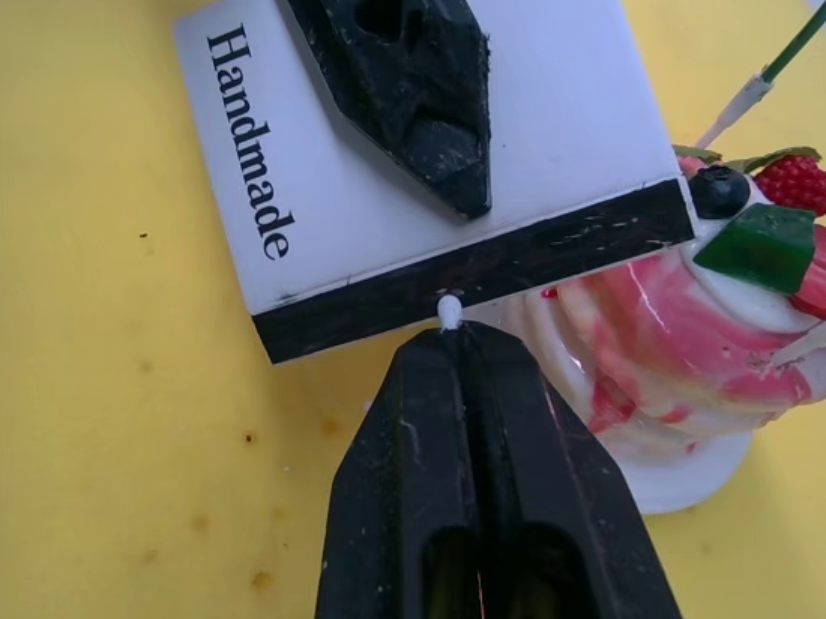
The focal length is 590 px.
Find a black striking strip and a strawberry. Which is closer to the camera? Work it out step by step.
Black striking strip: at (642, 221), depth ≈ 9.7 cm
Strawberry: at (792, 181), depth ≈ 14.7 cm
Comparison: 9.7 < 14.7
Closer to the camera: black striking strip
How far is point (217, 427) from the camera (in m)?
0.16
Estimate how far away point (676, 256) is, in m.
0.15
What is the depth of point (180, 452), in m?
0.15
